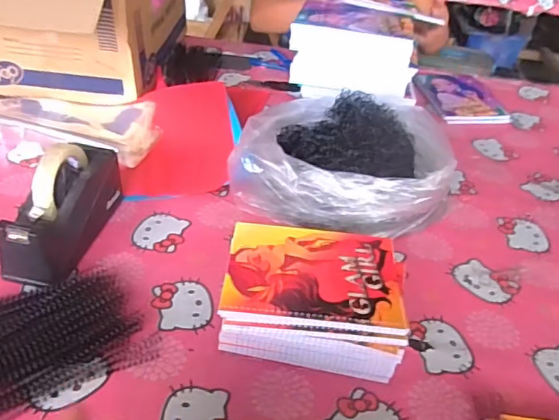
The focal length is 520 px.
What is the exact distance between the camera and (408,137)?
2.630 feet

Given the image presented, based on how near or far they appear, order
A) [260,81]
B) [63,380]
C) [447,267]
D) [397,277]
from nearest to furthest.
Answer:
[63,380], [397,277], [447,267], [260,81]

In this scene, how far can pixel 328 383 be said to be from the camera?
1.931ft

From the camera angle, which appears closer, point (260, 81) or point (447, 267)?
point (447, 267)

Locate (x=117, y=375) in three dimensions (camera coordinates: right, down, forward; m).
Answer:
(-0.178, 0.182, 0.575)

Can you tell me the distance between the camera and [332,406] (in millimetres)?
566

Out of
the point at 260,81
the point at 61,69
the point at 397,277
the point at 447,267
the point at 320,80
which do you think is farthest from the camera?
the point at 260,81

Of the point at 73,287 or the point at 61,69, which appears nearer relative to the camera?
the point at 73,287

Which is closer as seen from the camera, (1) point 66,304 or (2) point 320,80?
(1) point 66,304

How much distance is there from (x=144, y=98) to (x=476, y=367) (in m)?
0.768

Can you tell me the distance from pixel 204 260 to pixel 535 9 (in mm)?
2049

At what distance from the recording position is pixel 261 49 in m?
1.335

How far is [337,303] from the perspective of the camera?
1.874ft

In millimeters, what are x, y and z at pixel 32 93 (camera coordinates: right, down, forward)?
(-493, -232, 1046)

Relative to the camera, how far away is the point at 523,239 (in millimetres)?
821

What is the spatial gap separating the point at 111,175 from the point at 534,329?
613 millimetres

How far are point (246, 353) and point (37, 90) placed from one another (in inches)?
29.39

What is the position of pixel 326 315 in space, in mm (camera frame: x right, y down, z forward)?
(50, 112, 555)

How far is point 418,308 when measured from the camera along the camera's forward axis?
0.688 meters

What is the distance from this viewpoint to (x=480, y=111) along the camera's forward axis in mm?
1131

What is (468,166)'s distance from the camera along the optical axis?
98.3 centimetres

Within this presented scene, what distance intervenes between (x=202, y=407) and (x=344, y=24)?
0.669 metres

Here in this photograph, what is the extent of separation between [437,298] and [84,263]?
47.7 cm
